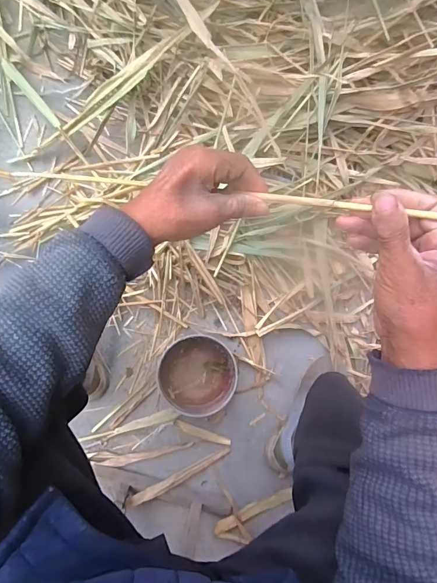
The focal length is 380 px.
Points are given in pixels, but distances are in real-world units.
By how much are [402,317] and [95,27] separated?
83.7cm

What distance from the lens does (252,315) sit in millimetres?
845

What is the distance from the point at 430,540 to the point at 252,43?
816mm

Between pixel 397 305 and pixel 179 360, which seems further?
pixel 179 360

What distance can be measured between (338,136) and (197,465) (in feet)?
2.52

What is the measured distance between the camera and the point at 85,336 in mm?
309

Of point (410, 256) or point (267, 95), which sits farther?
point (267, 95)

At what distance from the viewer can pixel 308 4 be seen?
661mm

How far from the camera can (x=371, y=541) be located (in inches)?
11.85

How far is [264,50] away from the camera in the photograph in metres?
0.73

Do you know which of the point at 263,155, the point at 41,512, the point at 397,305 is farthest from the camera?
the point at 263,155

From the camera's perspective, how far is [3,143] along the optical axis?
82.5 cm

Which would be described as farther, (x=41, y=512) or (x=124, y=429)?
(x=124, y=429)

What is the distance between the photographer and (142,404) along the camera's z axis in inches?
32.24

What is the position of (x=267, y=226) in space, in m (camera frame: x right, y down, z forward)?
(0.105, -0.139, 0.805)

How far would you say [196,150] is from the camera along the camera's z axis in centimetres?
32.0

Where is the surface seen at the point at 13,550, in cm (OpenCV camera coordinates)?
(-18.7, 23.7, 34.3)

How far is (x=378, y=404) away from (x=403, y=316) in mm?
79

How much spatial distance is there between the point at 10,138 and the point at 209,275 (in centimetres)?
53.1

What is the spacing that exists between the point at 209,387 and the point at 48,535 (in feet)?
1.55

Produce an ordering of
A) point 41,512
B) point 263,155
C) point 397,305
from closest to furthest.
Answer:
point 397,305 → point 41,512 → point 263,155

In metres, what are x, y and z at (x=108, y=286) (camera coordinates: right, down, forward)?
(-0.091, -0.004, 0.312)

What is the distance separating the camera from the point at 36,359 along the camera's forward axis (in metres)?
0.29
